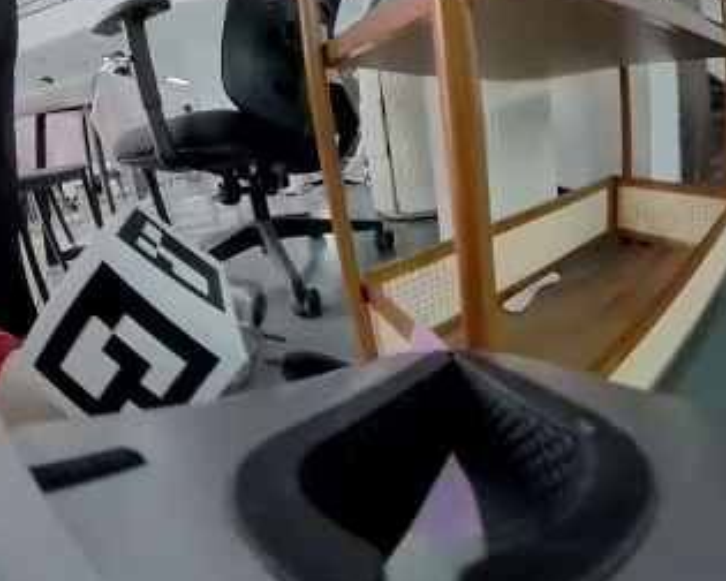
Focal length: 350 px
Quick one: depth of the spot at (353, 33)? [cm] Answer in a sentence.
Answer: Along the camera's viewing axis, the spot at (353, 33) is 24 centimeters out.
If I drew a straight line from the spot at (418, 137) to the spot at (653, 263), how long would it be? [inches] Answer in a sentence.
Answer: The estimated distance from the spot at (653, 263) to the spot at (418, 137) is 34 inches.
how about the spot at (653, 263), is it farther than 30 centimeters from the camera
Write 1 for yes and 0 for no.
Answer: 1
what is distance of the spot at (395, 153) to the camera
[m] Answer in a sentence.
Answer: From the viewpoint of this photo, the spot at (395, 153) is 1.17 meters away.
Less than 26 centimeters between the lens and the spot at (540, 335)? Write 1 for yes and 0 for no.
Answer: 0
